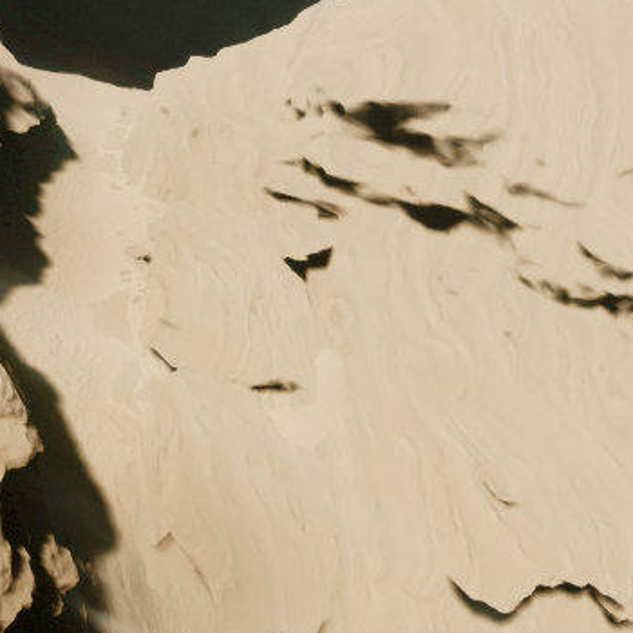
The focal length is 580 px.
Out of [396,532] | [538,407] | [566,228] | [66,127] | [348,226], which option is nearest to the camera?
[396,532]

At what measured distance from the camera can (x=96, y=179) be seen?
41833 millimetres

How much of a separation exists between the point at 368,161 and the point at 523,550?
23394 mm

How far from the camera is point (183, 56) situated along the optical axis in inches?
2787

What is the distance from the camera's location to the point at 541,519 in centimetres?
2828

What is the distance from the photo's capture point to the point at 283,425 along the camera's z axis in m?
29.0

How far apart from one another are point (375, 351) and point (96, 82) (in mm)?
46859

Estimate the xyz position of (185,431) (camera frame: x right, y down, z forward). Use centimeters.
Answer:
(-623, 553, 2694)

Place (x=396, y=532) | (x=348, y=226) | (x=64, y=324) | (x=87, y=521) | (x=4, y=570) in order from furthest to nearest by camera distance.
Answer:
(x=348, y=226)
(x=64, y=324)
(x=396, y=532)
(x=87, y=521)
(x=4, y=570)

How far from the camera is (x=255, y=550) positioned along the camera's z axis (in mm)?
24303

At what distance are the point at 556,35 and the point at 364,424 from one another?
1008 inches

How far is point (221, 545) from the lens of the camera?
2436 cm

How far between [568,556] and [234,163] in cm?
3091

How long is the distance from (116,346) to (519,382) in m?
22.6

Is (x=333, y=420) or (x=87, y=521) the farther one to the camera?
(x=333, y=420)

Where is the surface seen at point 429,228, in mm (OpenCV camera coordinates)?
(6964, -5246, 36590)

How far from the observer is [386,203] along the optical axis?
37.0 metres

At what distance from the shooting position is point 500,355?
33570 millimetres

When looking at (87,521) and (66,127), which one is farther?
(66,127)

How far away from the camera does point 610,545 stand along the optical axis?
28.1m

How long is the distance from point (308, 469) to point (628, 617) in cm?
1763

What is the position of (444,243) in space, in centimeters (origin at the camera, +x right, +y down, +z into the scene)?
(778, -431, 3614)

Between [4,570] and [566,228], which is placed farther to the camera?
[566,228]
